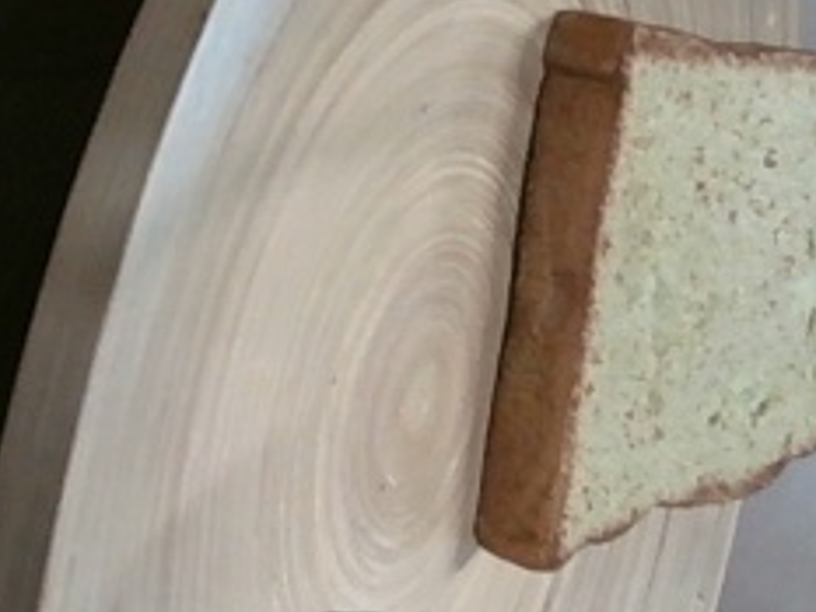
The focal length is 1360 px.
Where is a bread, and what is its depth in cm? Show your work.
Position in the image: (705, 271)
Edge pixels: (662, 506), (736, 47)
Span in the image = sqrt((736 - 662)^2 + (506 - 47)^2) = 465 px
True span: about 10.6 cm
Depth = focal length * true span / span in the image = 1360 * 10.6 / 465 = 31.0 cm
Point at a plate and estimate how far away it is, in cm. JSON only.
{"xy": [302, 236], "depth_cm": 20.6}
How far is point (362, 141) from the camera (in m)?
0.22
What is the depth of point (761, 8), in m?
0.33
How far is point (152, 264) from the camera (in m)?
0.13
